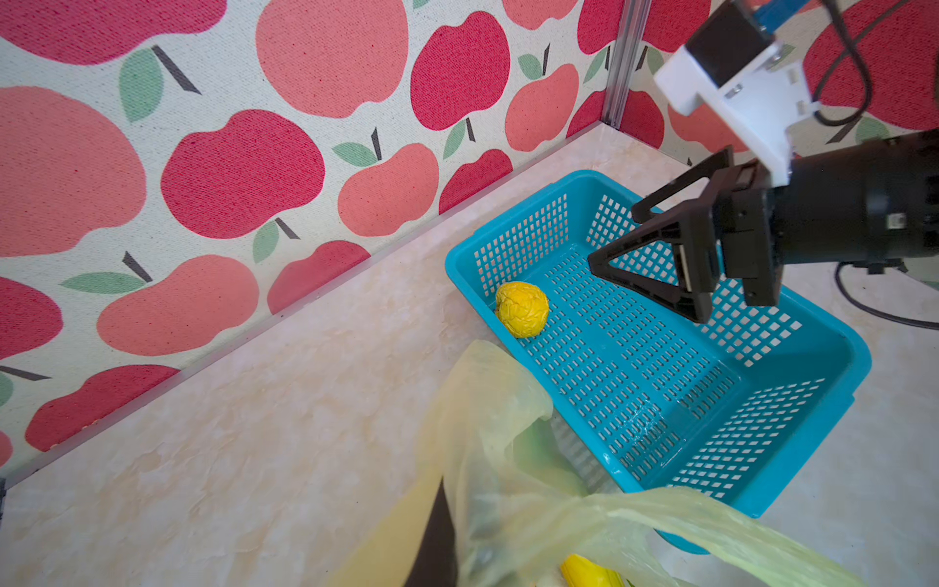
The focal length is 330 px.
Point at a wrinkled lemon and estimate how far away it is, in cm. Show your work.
Pixel: (523, 308)
Endpoints: (523, 282), (523, 337)
Span in pixels = 337 − 282 = 55 px
Real span ≈ 6.6 cm
Depth = focal length × real span ÷ span in pixels = 330 × 6.6 ÷ 55 = 39.6 cm
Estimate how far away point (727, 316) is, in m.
0.38
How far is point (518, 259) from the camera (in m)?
0.48
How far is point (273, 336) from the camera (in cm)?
50.8
